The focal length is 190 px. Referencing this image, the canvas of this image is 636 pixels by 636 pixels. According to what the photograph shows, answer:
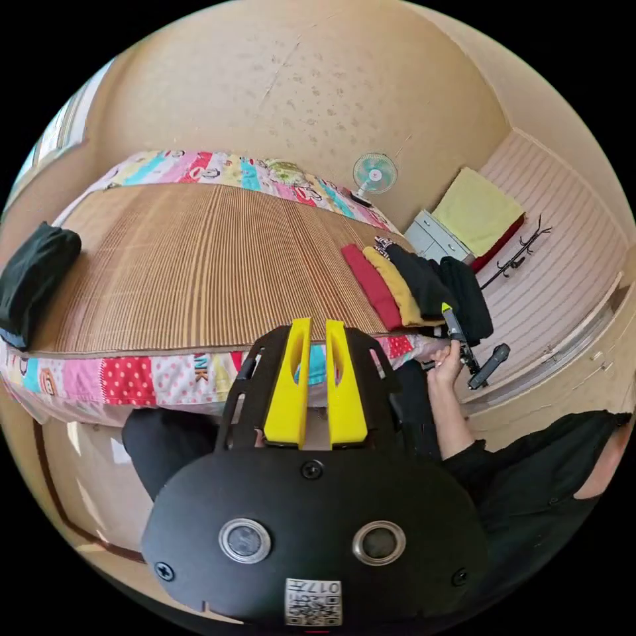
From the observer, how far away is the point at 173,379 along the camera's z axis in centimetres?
25.3

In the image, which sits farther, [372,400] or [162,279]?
[162,279]

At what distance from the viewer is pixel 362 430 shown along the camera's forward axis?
63mm

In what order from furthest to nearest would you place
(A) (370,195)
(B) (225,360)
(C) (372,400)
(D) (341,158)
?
(A) (370,195) → (D) (341,158) → (B) (225,360) → (C) (372,400)

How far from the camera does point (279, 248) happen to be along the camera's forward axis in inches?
22.80

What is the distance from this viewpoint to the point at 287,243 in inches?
24.12

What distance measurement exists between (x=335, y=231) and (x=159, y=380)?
2.912 feet

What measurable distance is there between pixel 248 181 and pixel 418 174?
6.669 ft

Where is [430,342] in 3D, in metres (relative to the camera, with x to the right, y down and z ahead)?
(0.398, 0.065, 0.611)

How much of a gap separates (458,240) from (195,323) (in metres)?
2.653

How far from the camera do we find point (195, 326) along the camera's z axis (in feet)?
1.055

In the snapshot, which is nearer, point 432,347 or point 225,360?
point 225,360

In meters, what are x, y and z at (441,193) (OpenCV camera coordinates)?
(1.683, -1.836, 1.901)

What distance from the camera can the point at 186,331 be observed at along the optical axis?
1.011ft

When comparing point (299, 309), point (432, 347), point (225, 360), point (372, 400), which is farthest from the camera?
point (432, 347)

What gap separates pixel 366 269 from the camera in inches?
24.37

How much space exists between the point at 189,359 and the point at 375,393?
33.5 centimetres

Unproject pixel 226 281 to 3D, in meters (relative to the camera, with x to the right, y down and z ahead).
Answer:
(-0.231, -0.107, 0.416)

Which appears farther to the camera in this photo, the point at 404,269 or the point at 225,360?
the point at 404,269

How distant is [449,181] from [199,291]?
308.1 centimetres

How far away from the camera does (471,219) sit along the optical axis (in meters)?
1.645

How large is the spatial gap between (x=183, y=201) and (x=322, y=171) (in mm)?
1507

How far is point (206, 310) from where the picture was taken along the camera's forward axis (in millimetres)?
352
